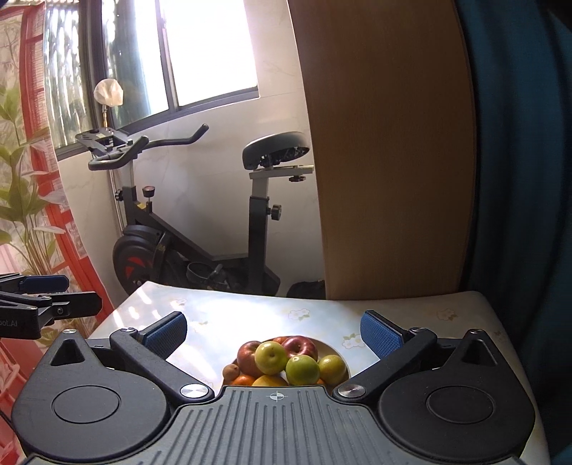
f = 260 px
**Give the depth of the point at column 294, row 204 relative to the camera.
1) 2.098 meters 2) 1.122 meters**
2)

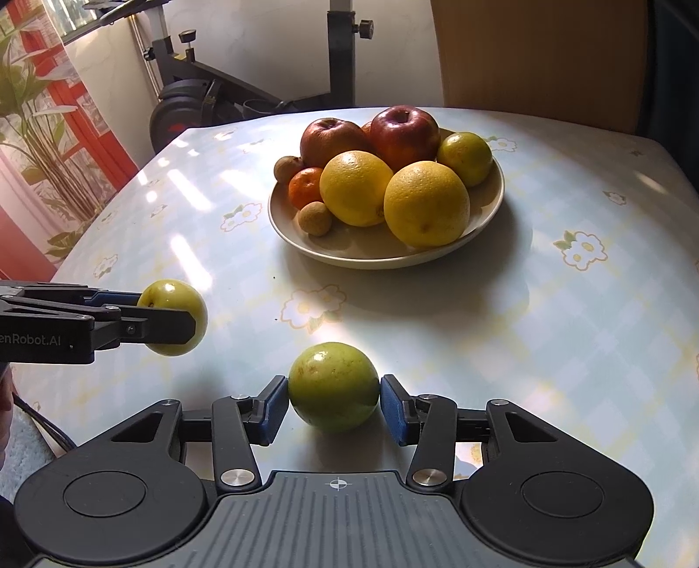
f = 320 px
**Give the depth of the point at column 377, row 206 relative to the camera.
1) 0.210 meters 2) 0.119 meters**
1)

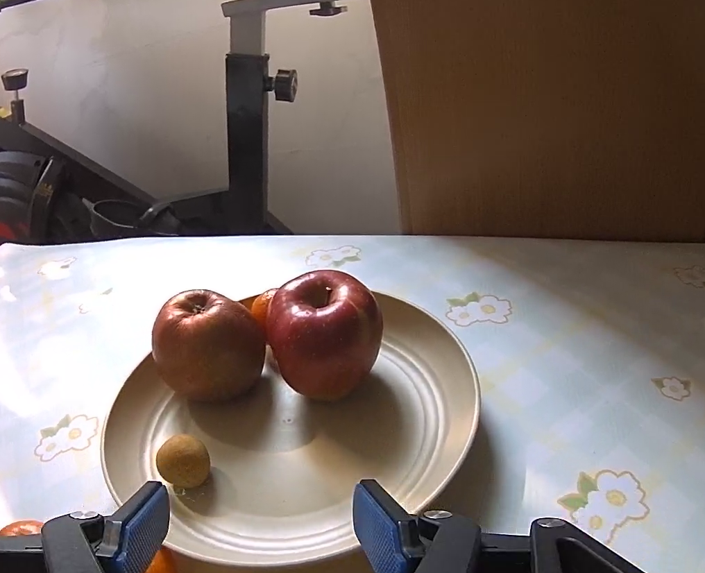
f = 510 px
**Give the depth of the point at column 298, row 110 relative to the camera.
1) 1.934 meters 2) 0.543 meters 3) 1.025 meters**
3)

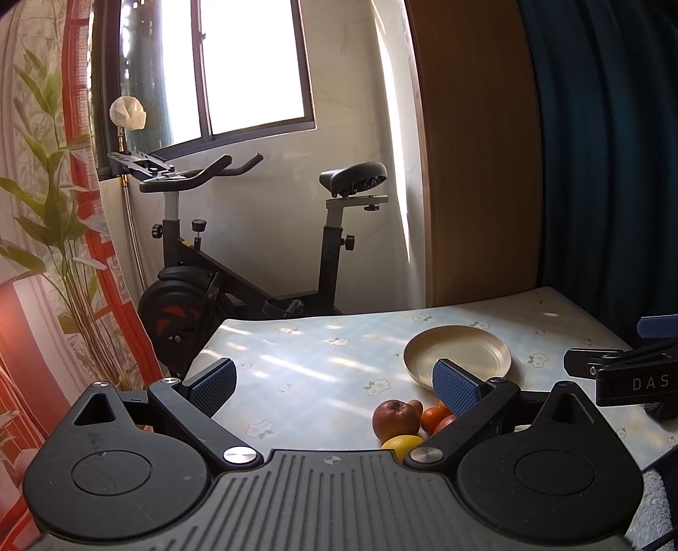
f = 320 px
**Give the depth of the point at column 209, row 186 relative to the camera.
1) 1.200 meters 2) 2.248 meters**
1)

